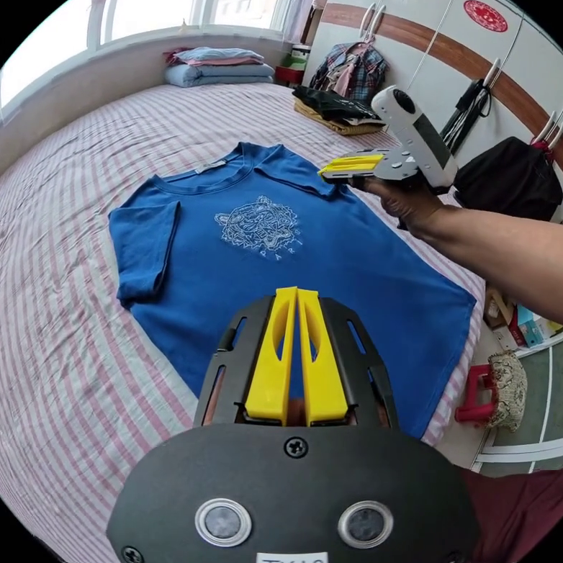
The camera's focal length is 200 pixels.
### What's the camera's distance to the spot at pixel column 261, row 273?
329 millimeters

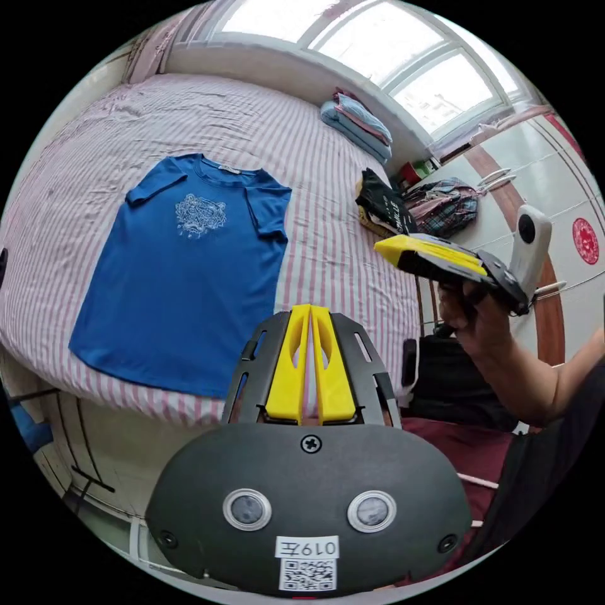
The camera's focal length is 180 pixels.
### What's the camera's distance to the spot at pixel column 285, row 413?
61 millimeters

